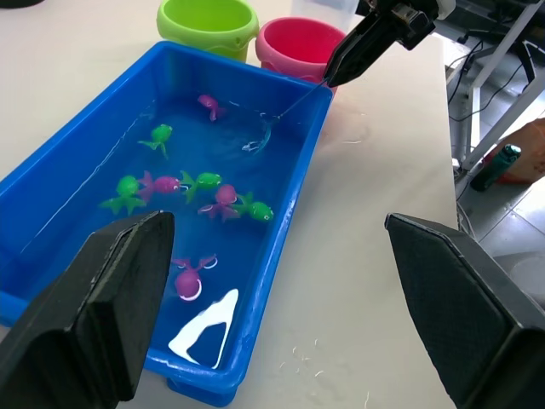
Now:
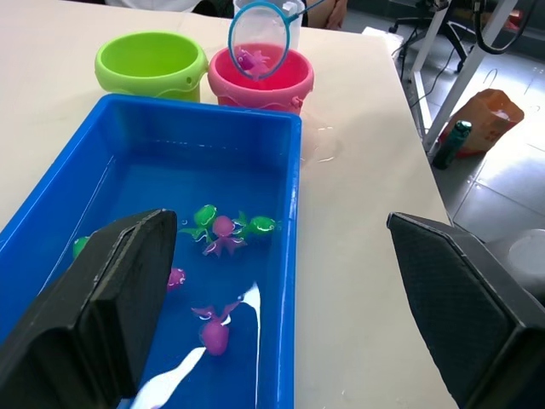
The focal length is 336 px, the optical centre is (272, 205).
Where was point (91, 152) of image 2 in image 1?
[137, 89]
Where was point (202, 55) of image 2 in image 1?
[254, 21]
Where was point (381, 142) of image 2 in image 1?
[411, 137]
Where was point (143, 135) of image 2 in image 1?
[186, 84]
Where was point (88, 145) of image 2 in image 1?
[136, 81]
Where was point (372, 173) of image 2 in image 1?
[393, 163]
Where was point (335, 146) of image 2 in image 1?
[364, 132]
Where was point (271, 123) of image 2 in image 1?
[303, 94]
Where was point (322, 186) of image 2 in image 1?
[341, 164]
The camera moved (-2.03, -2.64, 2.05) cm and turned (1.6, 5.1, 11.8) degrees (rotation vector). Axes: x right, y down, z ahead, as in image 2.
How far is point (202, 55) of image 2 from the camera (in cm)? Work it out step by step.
Match in image 1: (254, 21)
Lens distortion: small
Without the rotation = (254, 21) rotated by (-1.6, -5.1, -11.8) degrees = (188, 41)
Parallax in x = 188 - 202 = -14 px
Pixels from centre = 188 - 272 = -84 px
Depth = (focal length * move right - pixels from centre * move ahead) / parallax = (336 * (-2.03) - (-84) * 2.05) / (-14) = (-682.08 - (-172.2)) / (-14) = -509.88 / (-14) = 36.4 cm
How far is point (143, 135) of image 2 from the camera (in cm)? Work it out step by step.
Match in image 1: (186, 84)
Lens distortion: small
Without the rotation = (186, 84) rotated by (-1.6, -5.1, -11.8) degrees = (132, 115)
Parallax in y = 115 - 135 = -20 px
Pixels from centre = 115 - 205 = -90 px
Depth = (focal length * move down - pixels from centre * move ahead) / parallax = (336 * (-2.64) - (-90) * 2.05) / (-20) = (-887.04 - (-184.5)) / (-20) = -702.54 / (-20) = 35.1 cm
